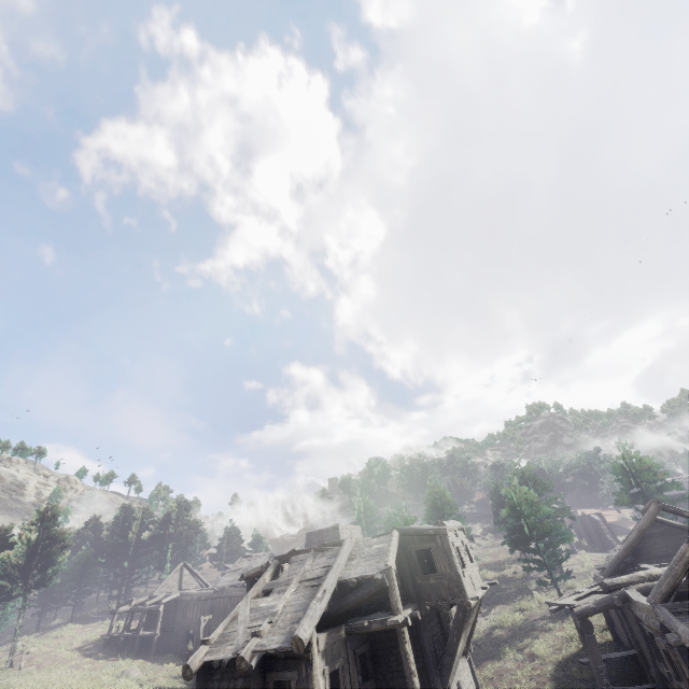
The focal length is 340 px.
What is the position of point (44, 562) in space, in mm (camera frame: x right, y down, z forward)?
(-31304, 22761, 35969)

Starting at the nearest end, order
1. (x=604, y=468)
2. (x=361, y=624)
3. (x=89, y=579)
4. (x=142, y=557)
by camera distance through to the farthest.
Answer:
(x=361, y=624), (x=89, y=579), (x=142, y=557), (x=604, y=468)

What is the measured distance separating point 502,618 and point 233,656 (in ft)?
78.3

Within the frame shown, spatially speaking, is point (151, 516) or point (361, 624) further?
point (151, 516)

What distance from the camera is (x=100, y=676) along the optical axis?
22.5 m

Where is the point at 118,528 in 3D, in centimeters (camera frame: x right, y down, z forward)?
(-4161, 3387, 6356)

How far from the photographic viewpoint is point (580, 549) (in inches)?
1828

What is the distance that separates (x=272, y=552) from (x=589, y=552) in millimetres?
39823

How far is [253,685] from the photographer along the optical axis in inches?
472

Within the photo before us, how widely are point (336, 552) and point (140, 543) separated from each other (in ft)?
180

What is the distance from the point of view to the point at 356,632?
1358 centimetres

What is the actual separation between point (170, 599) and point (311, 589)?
34335mm

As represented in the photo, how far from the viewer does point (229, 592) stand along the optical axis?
37.1 m

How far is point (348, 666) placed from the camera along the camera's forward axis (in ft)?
43.4

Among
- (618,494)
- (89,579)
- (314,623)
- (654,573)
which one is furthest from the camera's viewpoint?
(89,579)

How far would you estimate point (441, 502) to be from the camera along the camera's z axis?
120ft

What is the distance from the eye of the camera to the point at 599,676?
14.5m

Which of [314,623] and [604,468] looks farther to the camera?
[604,468]

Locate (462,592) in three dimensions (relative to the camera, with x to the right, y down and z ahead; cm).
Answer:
(496, 1044, 1449)

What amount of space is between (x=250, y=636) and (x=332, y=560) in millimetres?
4388

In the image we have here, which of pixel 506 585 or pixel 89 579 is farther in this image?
pixel 89 579

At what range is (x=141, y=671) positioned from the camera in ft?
102

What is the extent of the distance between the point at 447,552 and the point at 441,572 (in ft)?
2.69
